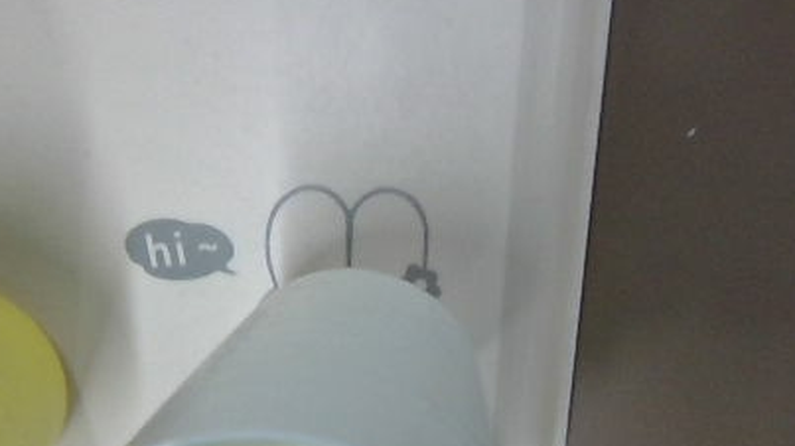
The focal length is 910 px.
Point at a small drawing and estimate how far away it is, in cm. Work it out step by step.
Location: (172, 249)
Endpoints: (127, 249), (233, 249)
Span in the image = 233 - 127 = 106 px
Physical span ≈ 2.8 cm
Depth = focal length × physical span / span in the image = 910 × 2.8 / 106 = 24.0 cm
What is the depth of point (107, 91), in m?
0.226
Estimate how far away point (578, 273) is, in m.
0.228
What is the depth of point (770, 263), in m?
0.231
